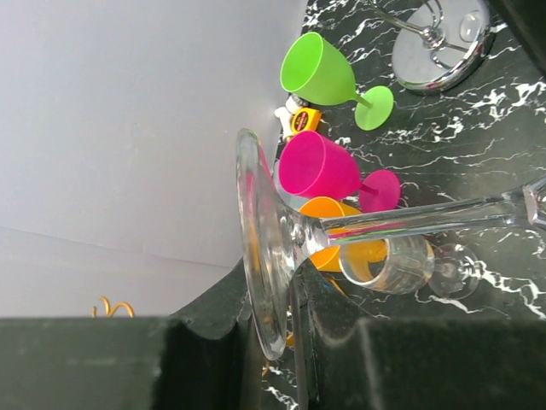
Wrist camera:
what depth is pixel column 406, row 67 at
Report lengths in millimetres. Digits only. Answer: 541
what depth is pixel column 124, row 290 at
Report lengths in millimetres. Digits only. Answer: 622
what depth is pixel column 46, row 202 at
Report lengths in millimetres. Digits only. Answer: 550
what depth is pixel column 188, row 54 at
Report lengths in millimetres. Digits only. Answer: 669
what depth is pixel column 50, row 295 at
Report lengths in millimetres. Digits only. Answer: 559
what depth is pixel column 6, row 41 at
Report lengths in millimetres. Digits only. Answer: 513
